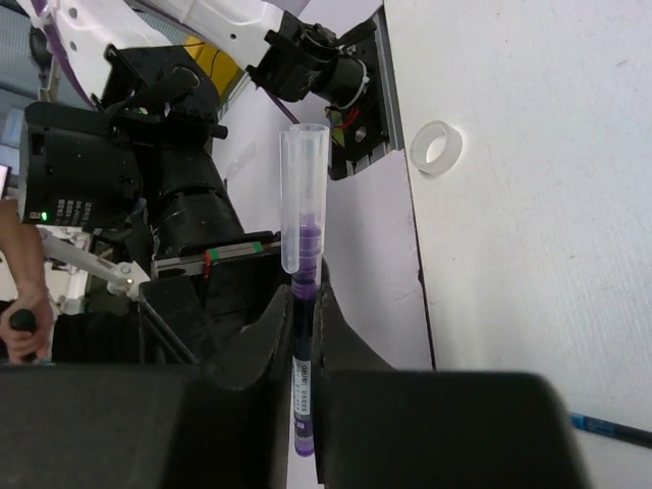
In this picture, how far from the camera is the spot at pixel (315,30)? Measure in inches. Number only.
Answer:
17.6
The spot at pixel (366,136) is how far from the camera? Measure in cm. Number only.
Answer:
50.2
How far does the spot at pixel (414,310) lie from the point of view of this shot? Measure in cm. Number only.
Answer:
39.2
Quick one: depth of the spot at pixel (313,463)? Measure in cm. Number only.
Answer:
46.8
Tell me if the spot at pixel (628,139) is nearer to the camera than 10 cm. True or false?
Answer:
False.
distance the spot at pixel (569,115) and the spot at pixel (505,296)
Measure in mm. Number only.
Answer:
150
